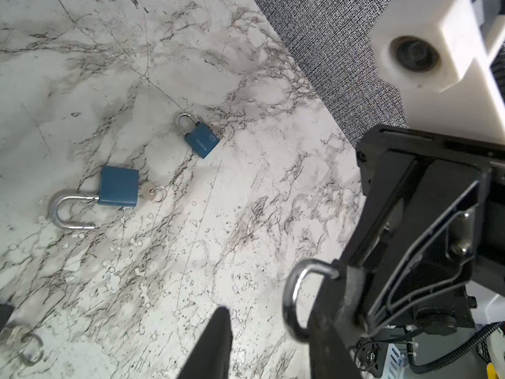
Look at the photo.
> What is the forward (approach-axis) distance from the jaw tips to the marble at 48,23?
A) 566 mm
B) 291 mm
B
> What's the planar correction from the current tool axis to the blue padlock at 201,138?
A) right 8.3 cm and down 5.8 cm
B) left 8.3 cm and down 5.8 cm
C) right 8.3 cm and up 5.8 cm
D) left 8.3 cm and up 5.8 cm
B
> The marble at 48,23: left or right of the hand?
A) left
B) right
A
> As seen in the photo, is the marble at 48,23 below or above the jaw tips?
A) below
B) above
B
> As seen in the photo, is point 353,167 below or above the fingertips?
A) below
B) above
B
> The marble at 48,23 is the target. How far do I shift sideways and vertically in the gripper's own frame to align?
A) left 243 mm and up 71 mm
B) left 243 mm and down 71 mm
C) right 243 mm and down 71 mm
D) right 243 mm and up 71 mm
A
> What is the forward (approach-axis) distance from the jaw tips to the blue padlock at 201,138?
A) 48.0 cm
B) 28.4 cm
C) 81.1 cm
B
